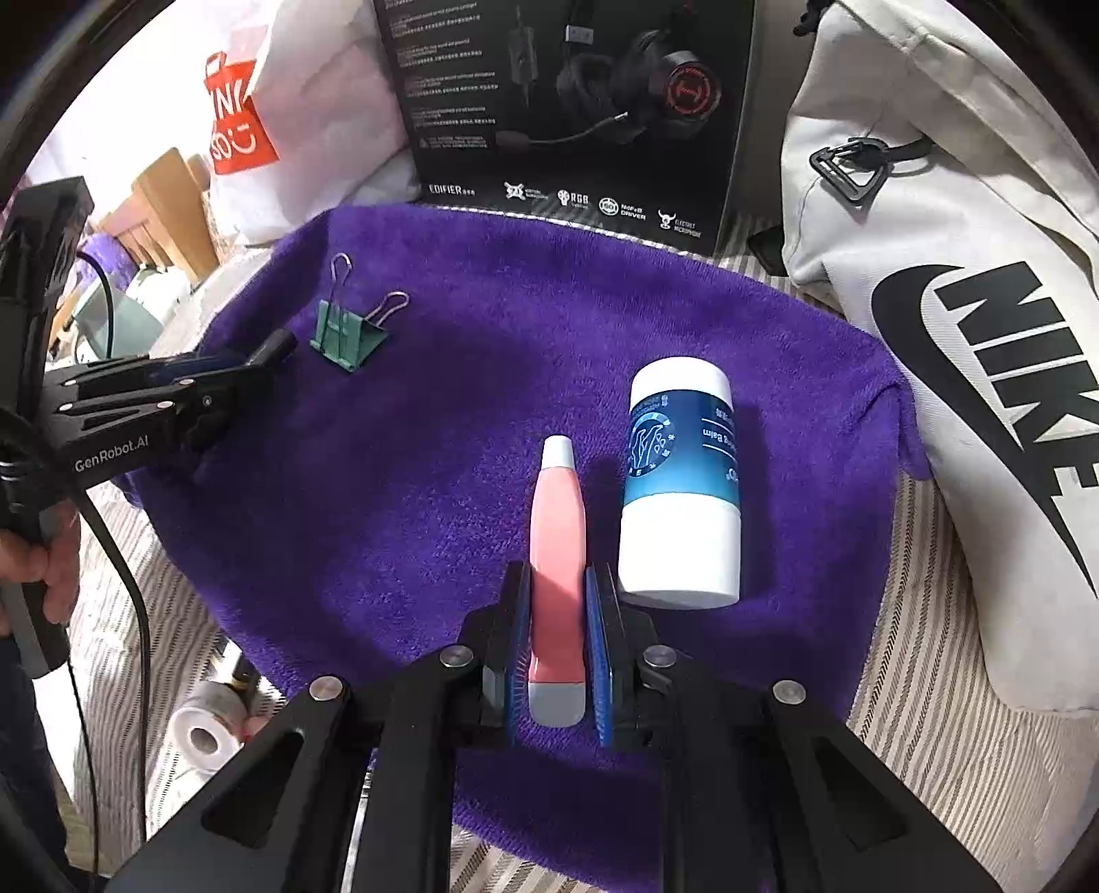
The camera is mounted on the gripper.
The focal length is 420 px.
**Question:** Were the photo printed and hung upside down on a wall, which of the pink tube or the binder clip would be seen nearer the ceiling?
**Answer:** the pink tube

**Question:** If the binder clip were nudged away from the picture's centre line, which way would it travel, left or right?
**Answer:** left

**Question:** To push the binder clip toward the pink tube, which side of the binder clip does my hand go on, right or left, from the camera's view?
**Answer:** left

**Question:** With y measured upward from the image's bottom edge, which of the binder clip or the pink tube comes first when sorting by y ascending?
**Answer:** the pink tube

